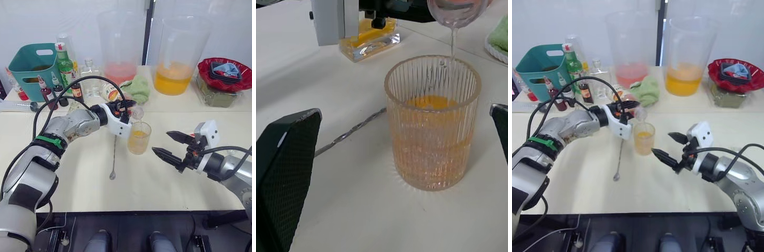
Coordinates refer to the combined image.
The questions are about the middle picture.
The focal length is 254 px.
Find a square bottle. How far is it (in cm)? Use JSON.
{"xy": [368, 38], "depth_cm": 38.1}
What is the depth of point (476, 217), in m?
0.19
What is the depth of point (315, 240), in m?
0.19
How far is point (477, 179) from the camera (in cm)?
21.7
